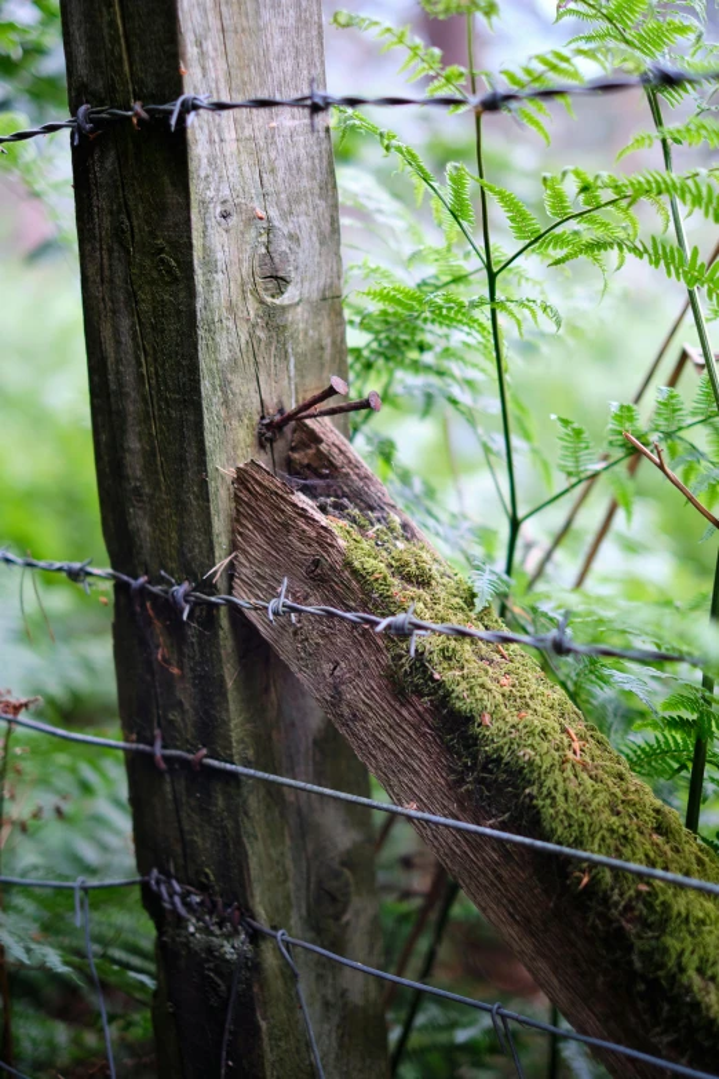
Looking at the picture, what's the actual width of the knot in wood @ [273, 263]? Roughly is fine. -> around 23 mm
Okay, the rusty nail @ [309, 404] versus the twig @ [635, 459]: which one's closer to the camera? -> the rusty nail
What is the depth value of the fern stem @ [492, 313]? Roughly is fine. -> around 601 mm
